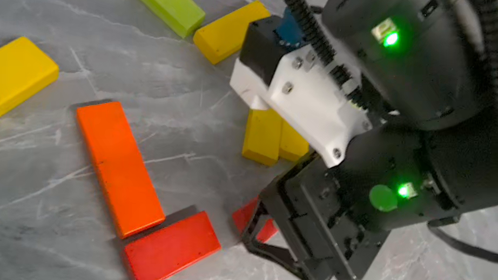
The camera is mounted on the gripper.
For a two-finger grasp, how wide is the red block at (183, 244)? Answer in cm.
Roughly 2.9 cm.
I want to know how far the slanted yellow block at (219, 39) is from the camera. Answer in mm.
Roughly 338 mm.
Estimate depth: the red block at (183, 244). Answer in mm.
Roughly 249 mm.
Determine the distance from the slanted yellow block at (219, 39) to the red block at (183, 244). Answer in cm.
Roughly 18.1 cm.
